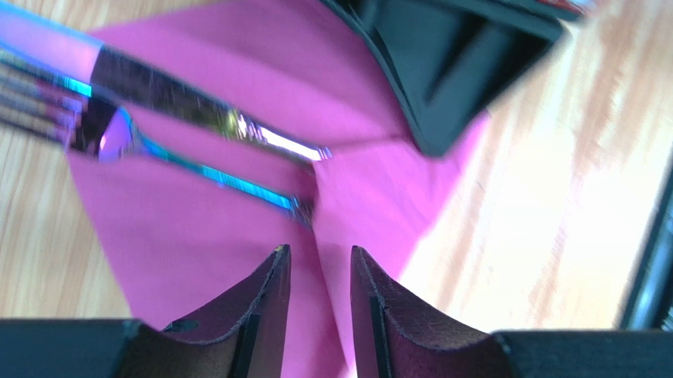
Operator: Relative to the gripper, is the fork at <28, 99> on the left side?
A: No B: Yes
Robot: B
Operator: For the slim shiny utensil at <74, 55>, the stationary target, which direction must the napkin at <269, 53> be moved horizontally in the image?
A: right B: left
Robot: B
